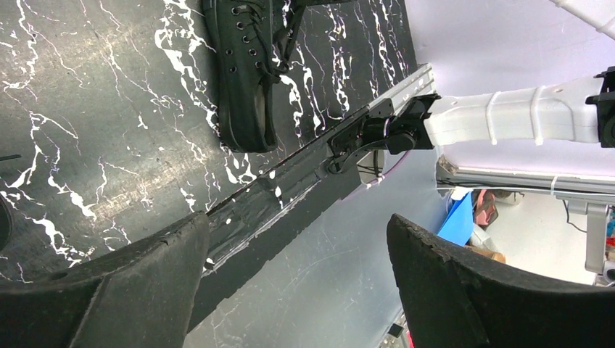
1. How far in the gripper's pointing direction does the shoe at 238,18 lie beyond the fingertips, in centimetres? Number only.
29.2
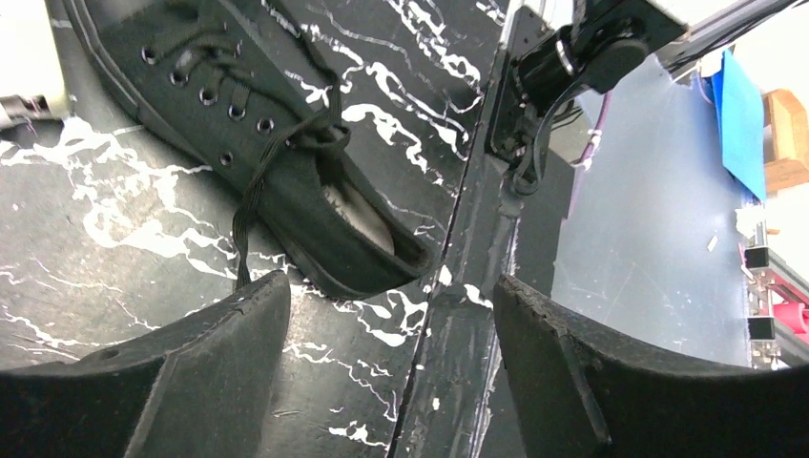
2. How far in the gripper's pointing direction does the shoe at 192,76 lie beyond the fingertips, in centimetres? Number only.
11.7
